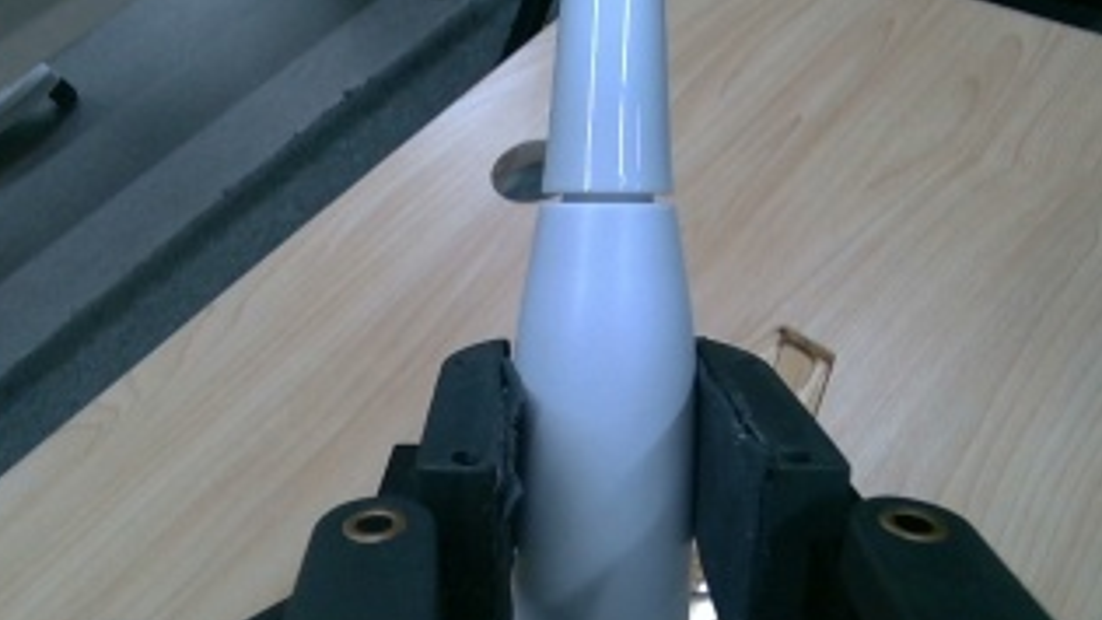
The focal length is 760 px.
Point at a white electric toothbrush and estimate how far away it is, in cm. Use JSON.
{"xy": [606, 355], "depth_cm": 9.1}
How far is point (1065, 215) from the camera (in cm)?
35.2
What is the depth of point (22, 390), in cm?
123.4
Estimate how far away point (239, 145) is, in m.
1.457
